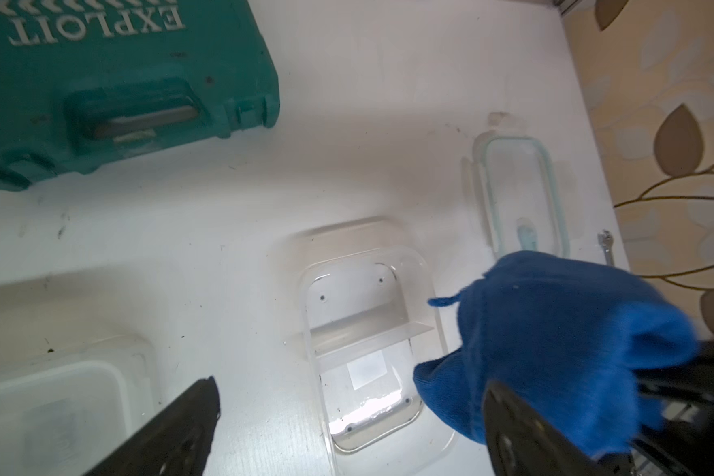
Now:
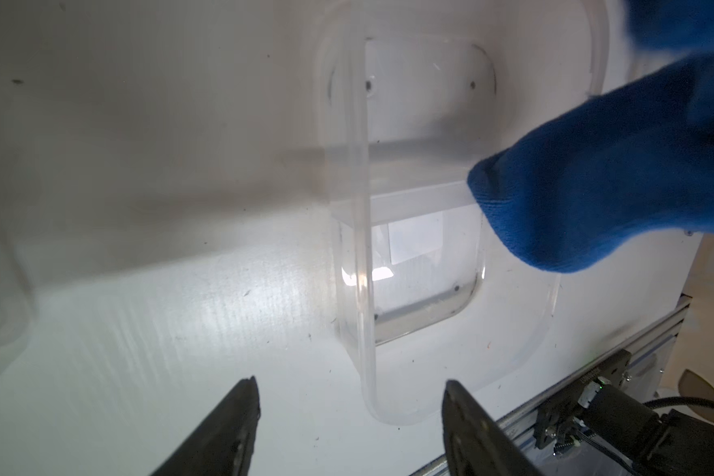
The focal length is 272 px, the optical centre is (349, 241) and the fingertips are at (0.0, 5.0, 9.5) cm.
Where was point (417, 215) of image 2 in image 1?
[364, 355]
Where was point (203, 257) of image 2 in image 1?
[246, 400]
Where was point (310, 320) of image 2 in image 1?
[305, 434]
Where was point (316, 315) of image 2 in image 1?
[309, 431]
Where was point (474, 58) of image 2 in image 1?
[378, 268]
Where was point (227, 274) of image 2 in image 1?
[258, 409]
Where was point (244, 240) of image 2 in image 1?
[266, 387]
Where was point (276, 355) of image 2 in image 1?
[287, 463]
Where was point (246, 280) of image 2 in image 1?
[268, 412]
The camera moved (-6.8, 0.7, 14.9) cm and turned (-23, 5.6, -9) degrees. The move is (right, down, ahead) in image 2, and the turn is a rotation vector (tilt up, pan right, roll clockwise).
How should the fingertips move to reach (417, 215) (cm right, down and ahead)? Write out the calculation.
Same point in image 1: (364, 355)
Lens distortion: small
Without the rotation = (364, 355) rotated by (23, -5.6, 9) degrees = (329, 239)
Parallax in x = 329 - 417 = -88 px
Pixels from centre = 329 - 349 = -20 px
Depth = (focal length * move right - pixels from centre * move ahead) / parallax = (272 * (-6.8) - (-20) * 14.9) / (-88) = (-1849.6 - (-298)) / (-88) = -1551.6 / (-88) = 17.6 cm
Right of the camera = (x - centre x) * depth / focal length = (417 - 349) * 17.6 / 272 = 4.4 cm
Down from the camera = (y - centre y) * depth / focal length = (215 - 241) * 17.6 / 272 = -1.7 cm
Offset = (right, down, depth) - fingertips = (4.4, -1.7, 17.6) - (0.0, 5.0, 9.5) = (4.4, -6.7, 8.1) cm
Between the fingers? no
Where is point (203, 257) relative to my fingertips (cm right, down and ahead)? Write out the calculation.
Same point in image 1: (246, 400)
Lens distortion: small, but non-square pixels can throw off triangulation
Depth by eye ≈ 13.4 cm
Right of the camera = (x - centre x) * depth / focal length = (203 - 349) * 13.4 / 272 = -7.2 cm
Down from the camera = (y - centre y) * depth / focal length = (257 - 241) * 13.4 / 272 = 0.8 cm
Offset = (right, down, depth) - fingertips = (-7.2, 0.8, 13.4) - (0.0, 5.0, 9.5) = (-7.2, -4.2, 3.9) cm
Between the fingers? no
